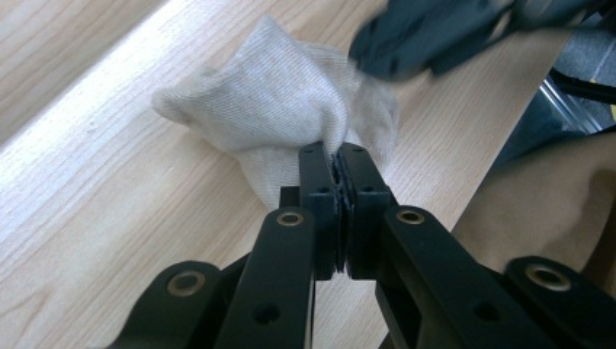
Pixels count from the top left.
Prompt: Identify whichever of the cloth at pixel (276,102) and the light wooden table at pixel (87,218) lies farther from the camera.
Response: the light wooden table

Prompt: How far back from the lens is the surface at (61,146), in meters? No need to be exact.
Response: 0.11 m

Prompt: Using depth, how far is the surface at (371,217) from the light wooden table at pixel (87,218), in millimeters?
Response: 105 mm

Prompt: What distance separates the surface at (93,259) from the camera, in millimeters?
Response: 115 mm

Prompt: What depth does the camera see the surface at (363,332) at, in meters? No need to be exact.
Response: 0.14 m

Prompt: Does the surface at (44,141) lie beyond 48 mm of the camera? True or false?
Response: true

